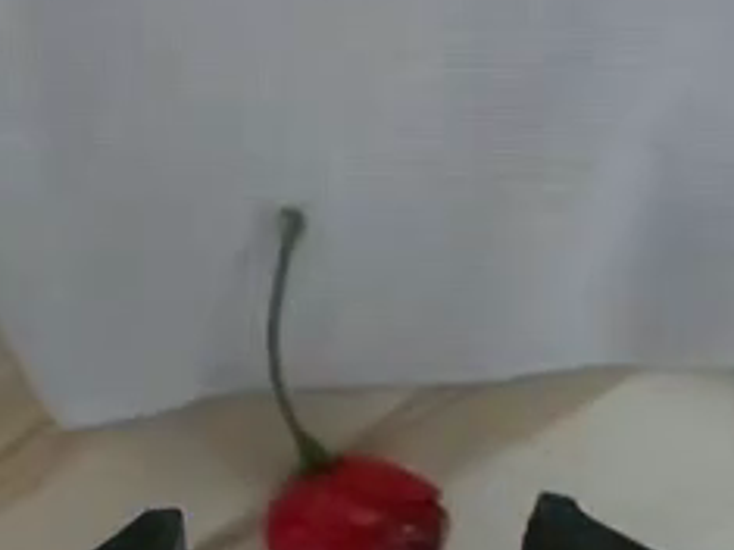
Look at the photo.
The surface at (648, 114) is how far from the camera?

5.4 inches

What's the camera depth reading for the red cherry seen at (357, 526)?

5.4 inches

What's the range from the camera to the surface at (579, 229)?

5.5 inches

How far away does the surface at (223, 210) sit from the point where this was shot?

5.0 inches

